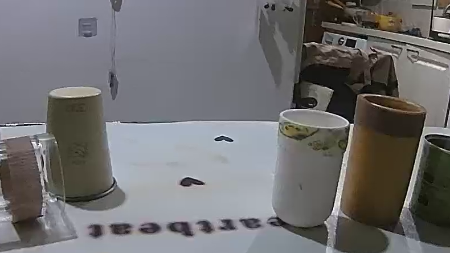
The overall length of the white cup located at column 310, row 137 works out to 4.3 inches.
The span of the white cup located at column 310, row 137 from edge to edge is 2.3 inches.
